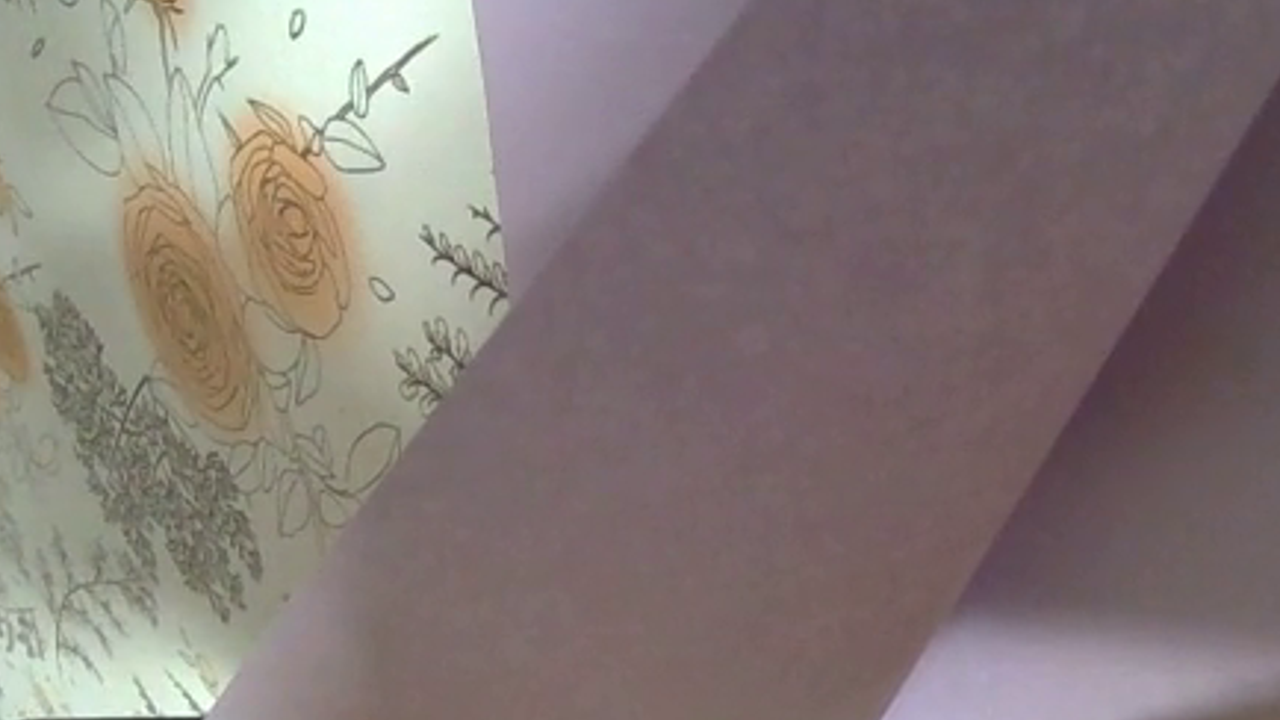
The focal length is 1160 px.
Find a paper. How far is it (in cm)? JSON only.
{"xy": [623, 615], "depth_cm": 7.7}
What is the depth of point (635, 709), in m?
0.081
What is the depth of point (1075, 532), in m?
0.080
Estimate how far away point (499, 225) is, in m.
0.113
